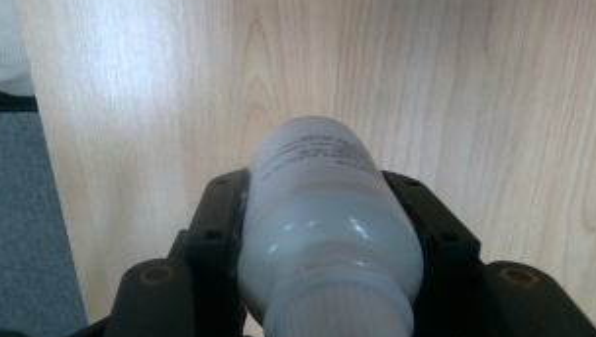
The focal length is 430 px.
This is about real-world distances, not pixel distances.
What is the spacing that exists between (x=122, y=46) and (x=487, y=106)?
211 millimetres

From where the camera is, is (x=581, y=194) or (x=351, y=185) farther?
(x=581, y=194)

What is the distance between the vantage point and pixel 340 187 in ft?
0.249

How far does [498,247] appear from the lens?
299mm

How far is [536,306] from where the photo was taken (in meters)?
0.066

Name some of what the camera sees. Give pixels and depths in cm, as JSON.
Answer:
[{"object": "smooth white bottle", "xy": [326, 247], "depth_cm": 6.9}]

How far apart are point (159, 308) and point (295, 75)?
196mm

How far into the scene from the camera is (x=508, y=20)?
0.244m

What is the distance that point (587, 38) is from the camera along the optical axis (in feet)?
0.825

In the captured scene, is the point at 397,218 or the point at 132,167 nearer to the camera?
the point at 397,218

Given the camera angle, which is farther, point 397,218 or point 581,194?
point 581,194

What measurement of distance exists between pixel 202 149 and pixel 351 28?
4.28 inches

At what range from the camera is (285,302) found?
0.211ft

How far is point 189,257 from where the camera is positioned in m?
0.076

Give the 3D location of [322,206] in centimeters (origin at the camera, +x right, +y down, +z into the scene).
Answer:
(0.4, 0.7, 7.3)

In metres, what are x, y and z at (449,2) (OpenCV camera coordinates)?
(0.081, -0.088, 0.237)

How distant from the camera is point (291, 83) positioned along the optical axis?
0.802 ft

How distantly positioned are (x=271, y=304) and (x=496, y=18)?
23.3 centimetres
